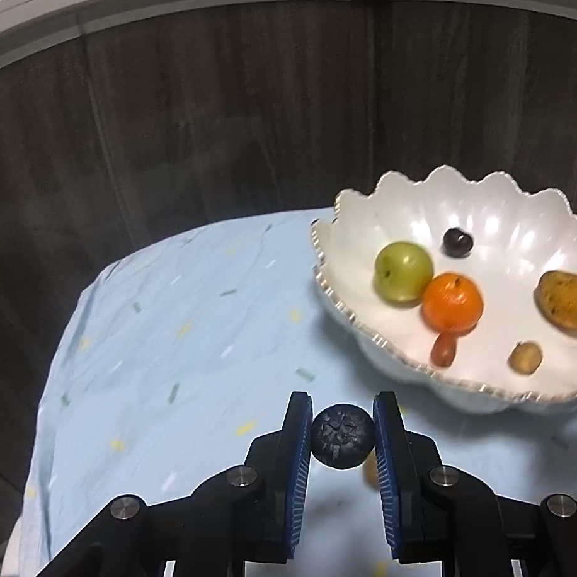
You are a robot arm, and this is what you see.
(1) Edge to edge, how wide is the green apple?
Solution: In reality, the green apple is 4.7 centimetres wide.
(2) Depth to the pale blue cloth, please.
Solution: The z-distance from the camera to the pale blue cloth is 28.6 centimetres.
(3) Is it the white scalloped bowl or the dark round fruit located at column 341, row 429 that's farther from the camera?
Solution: Of the white scalloped bowl and the dark round fruit located at column 341, row 429, the camera is farther from the white scalloped bowl.
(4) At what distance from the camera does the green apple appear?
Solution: Seen from the camera, the green apple lies at a depth of 29.5 centimetres.
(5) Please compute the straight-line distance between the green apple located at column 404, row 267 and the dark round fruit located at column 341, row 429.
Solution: A string stretched from the green apple located at column 404, row 267 to the dark round fruit located at column 341, row 429 would measure 20.4 centimetres.
